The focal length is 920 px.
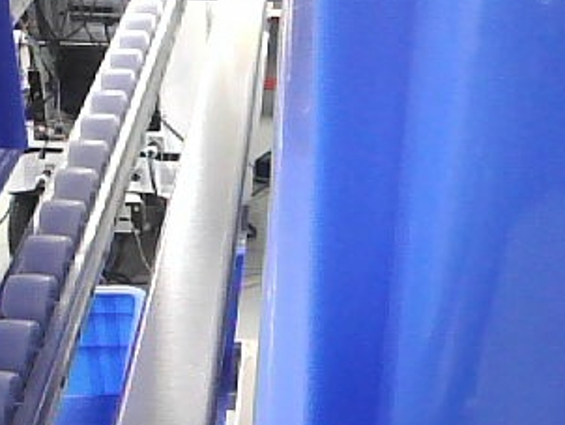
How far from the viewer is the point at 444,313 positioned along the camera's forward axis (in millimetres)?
115

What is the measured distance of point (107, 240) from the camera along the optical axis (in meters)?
0.550

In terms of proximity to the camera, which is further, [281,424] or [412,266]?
[281,424]

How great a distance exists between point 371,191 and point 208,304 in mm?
305

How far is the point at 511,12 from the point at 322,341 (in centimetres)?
5.3

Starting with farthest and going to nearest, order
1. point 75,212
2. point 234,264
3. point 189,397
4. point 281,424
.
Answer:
point 75,212 > point 234,264 > point 189,397 > point 281,424

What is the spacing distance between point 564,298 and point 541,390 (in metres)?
0.016

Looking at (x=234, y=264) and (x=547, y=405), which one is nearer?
(x=547, y=405)

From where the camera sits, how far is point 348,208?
11.8cm

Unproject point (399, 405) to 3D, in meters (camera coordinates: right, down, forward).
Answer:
(0.016, 0.027, 0.126)

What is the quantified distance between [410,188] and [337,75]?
0.66 inches

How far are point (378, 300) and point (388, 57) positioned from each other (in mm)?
34

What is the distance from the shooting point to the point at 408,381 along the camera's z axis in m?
0.124

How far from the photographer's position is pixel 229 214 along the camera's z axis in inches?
19.29

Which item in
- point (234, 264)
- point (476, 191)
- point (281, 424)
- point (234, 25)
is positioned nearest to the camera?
point (476, 191)

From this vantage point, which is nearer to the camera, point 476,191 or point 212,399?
point 476,191

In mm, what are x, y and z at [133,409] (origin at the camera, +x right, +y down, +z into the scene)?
(-57, 76, 354)

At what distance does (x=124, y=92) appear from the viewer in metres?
0.637

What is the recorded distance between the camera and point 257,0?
2.524 ft

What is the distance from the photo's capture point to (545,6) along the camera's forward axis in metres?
0.093

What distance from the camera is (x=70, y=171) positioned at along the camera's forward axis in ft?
1.911

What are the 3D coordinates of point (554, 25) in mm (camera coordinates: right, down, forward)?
(27, -19, 94)
